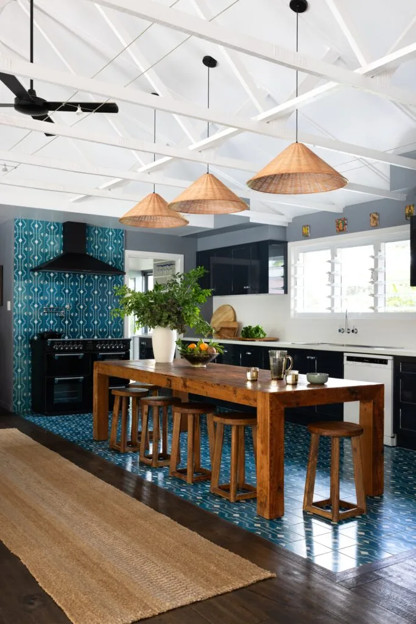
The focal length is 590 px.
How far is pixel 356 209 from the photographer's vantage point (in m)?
7.32

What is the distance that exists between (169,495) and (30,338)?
4.47 metres

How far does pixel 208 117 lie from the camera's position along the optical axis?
4117 millimetres

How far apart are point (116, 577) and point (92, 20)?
15.8ft

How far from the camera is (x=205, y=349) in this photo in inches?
196

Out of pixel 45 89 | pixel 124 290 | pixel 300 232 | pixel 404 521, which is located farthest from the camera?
pixel 300 232

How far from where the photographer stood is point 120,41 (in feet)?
17.3

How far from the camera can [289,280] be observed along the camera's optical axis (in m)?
8.26

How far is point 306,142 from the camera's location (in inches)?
185

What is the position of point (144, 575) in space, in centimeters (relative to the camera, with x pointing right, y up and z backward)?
(-30, -124, -278)

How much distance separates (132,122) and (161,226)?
204 centimetres

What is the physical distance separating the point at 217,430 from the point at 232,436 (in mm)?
161

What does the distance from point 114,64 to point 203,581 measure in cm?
505

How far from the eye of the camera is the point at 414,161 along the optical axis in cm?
550

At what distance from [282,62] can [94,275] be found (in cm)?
559

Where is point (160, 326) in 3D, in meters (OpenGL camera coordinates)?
(-0.43, -0.13, -5.30)

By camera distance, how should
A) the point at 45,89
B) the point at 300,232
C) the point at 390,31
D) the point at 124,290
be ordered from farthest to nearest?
the point at 300,232 > the point at 45,89 > the point at 124,290 > the point at 390,31

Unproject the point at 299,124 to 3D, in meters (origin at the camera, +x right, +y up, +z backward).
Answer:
(0.95, 1.94, -6.13)

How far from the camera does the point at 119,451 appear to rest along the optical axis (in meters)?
5.45

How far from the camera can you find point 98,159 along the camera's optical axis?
7.39 m

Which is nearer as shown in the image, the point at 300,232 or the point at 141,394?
the point at 141,394

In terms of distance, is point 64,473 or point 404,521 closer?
point 404,521
